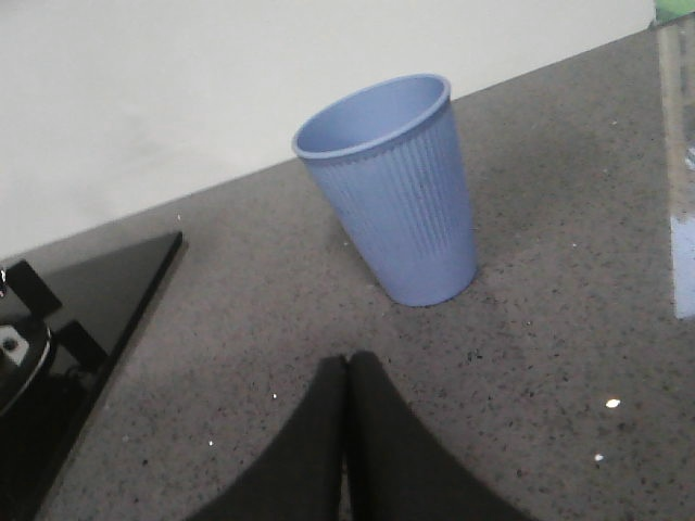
Input: Find which of pixel (674, 17) and pixel (34, 379) lies farther from the camera. Use a full sentence.
Output: When pixel (674, 17) and pixel (34, 379) are compared by camera distance, the farther is pixel (674, 17).
Input: Find which of pixel (349, 32) and pixel (38, 333) lies farther from the camera. Use a full sentence.
Output: When pixel (349, 32) and pixel (38, 333) are compared by camera distance, the farther is pixel (349, 32).
Input: Find which of pixel (444, 470) and pixel (160, 35) lies farther from the camera. Use a full sentence.
Output: When pixel (444, 470) and pixel (160, 35) are compared by camera distance, the farther is pixel (160, 35).
Input: Could you estimate how far pixel (589, 416) is from the camera? Tell me briefly.
Output: The camera's distance to pixel (589, 416) comes out to 21.0 centimetres.
Input: Determine the distance from pixel (674, 17) to pixel (589, 416). Use a full sentence.
Output: The segment joining pixel (674, 17) and pixel (589, 416) has a length of 43.9 centimetres.
